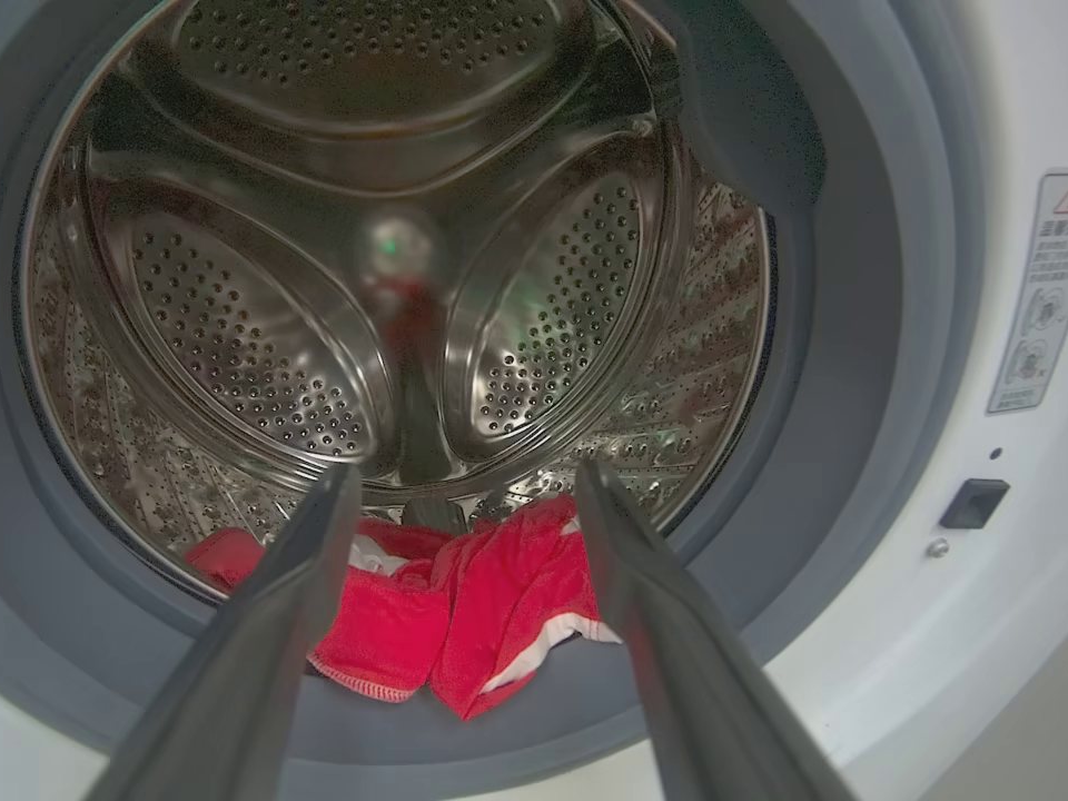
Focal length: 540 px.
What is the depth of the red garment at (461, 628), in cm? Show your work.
Physical size ≈ 9.2 cm
Edges: (451, 540), (471, 717)
Size in the image = sqrt((471 - 451)^2 + (717 - 540)^2) = 178 px
Distance = focal length * physical size / size in the image = 540 * 9.2 / 178 = 27.9 cm
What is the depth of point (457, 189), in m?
0.450
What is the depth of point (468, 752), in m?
0.231
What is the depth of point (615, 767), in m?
0.245
